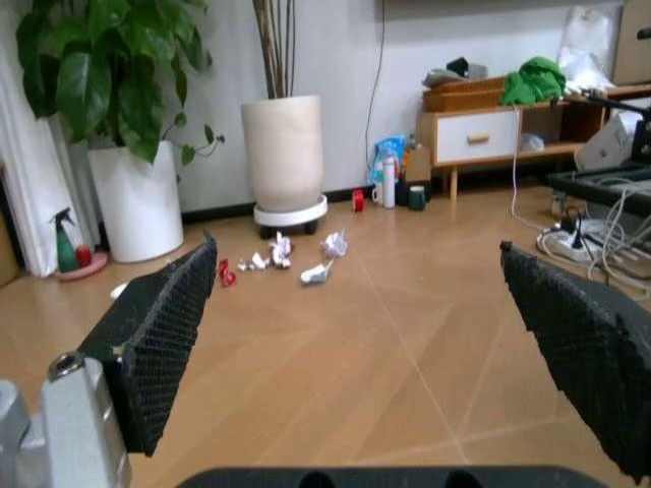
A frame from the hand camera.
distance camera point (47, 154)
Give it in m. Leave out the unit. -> 1.435
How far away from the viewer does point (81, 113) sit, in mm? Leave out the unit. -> 1236
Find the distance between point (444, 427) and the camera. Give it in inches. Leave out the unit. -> 25.0
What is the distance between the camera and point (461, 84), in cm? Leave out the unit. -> 176.7
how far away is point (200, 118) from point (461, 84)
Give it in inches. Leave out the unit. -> 58.4
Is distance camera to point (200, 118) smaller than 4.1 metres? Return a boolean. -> true
